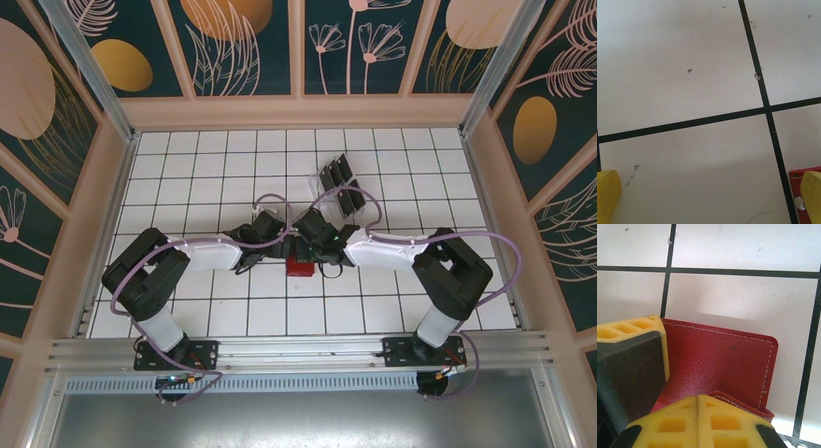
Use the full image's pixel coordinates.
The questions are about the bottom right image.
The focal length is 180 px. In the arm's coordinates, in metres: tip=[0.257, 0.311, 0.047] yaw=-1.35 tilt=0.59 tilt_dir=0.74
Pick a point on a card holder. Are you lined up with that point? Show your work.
Card holder: pixel (724, 357)
Spot straight below the gripper: (710, 393)
Gap right in the picture ≈ 0.010 m
Gap up in the picture ≈ 0.022 m
Picture right, in the arm's axes = (cos(yaw), sin(yaw)) = (cos(-1.35), sin(-1.35)) = (0.219, -0.976)
Picture up, in the arm's axes = (-sin(yaw), cos(yaw)) = (0.976, 0.219)
Move = gap right * picture right + gap up * picture up = 0.010 * (0.219, -0.976) + 0.022 * (0.976, 0.219) = (0.024, -0.005) m
New position = tip + move = (0.257, 0.311) + (0.024, -0.005) = (0.281, 0.306) m
Distance to move = sqrt(0.024^2 + (-0.005)^2) = 0.025 m
Lined up (within 0.02 m)? 0.025 >= 0.02, so no
